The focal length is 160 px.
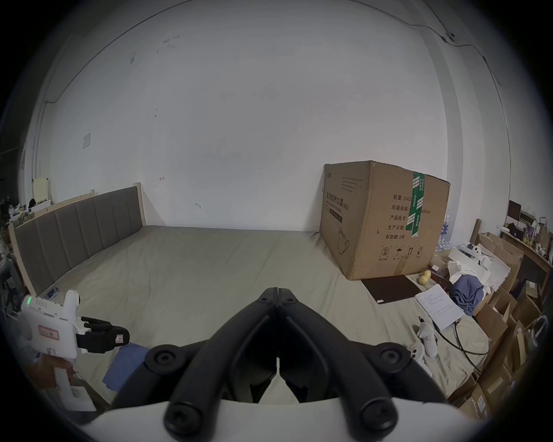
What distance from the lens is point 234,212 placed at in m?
1.175

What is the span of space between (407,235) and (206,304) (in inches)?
33.09

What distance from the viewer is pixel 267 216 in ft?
3.894

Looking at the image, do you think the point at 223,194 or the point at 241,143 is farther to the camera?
the point at 223,194

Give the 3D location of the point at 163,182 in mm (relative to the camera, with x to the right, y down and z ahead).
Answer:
(-900, -308, 1092)

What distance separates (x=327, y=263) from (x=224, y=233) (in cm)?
69.7

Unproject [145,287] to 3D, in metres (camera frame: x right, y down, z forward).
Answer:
(-0.516, 0.263, 0.477)

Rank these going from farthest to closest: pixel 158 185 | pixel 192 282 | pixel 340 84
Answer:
1. pixel 158 185
2. pixel 340 84
3. pixel 192 282

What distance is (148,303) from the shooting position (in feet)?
1.349

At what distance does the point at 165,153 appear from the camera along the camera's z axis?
102.3cm

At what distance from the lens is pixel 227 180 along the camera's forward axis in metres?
1.105

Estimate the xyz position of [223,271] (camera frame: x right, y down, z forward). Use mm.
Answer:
(-228, 217, 660)

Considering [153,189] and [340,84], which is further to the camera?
[153,189]

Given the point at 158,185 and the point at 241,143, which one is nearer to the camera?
the point at 241,143

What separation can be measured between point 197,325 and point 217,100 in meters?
1.304

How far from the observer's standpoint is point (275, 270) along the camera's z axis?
2.305ft

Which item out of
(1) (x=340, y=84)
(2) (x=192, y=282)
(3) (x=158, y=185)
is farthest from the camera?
(3) (x=158, y=185)

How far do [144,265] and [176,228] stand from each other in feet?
1.881

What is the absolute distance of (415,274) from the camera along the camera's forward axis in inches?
24.67

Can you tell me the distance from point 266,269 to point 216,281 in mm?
222

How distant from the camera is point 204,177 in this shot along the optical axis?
109.4cm

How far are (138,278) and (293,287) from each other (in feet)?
2.189

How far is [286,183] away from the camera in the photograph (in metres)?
1.117
